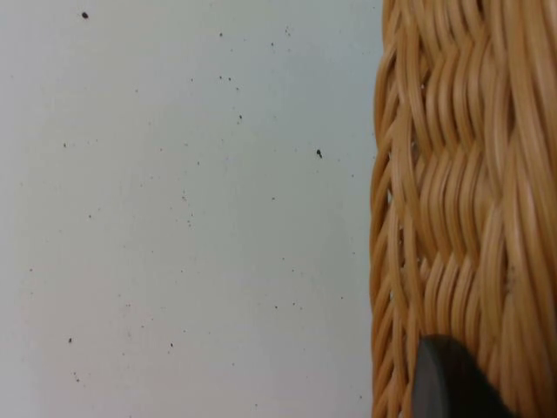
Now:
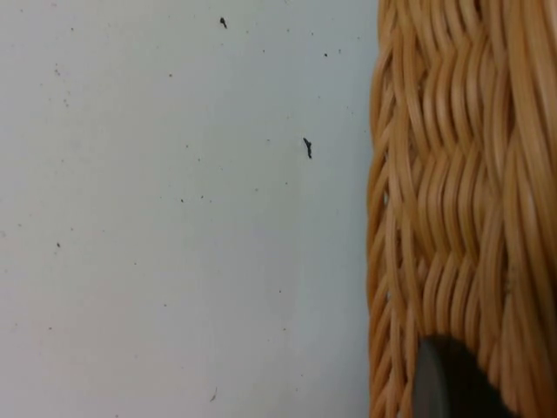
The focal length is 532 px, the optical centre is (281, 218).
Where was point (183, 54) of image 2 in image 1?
[288, 181]
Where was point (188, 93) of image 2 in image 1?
[290, 214]
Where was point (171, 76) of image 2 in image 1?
[277, 200]
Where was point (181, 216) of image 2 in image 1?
[278, 323]
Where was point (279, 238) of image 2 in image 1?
[364, 347]
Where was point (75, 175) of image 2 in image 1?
[193, 285]
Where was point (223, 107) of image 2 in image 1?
[319, 226]
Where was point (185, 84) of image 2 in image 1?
[288, 206]
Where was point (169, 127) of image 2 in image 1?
[272, 243]
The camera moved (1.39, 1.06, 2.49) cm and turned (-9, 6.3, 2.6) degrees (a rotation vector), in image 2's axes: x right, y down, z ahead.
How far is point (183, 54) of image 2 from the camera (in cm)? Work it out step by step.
Match in image 1: (288, 181)
Lens distortion: small
Without the rotation = (288, 181) rotated by (9, -6.3, -2.6) degrees = (225, 96)
Parallax in x = 225 − 183 = 42 px
Pixels from centre = 225 − 281 = -56 px
Depth = (focal length × move right − pixels from centre × move ahead) / parallax = (532 × 1.39 − (-56) × 2.49) / 42 = (739.48 − (-139.44)) / 42 = 878.92 / 42 = 20.9 cm
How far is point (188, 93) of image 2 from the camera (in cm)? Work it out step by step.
Match in image 1: (290, 214)
Lens distortion: small
Without the rotation = (290, 214) rotated by (9, -6.3, -2.6) degrees = (229, 130)
Parallax in x = 229 − 188 = 41 px
Pixels from centre = 229 − 281 = -52 px
Depth = (focal length × move right − pixels from centre × move ahead) / parallax = (532 × 1.39 − (-52) × 2.49) / 41 = (739.48 − (-129.48)) / 41 = 868.96 / 41 = 21.2 cm
